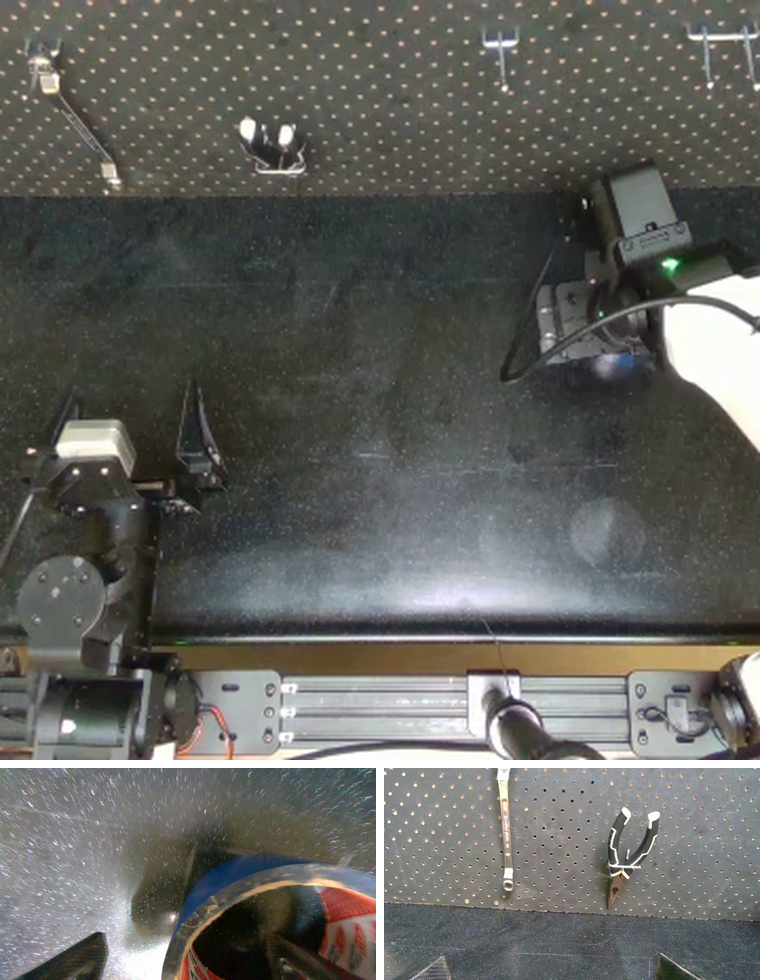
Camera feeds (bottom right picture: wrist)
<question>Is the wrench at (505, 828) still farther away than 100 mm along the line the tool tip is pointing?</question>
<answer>Yes.</answer>
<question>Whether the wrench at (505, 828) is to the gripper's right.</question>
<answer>No.</answer>
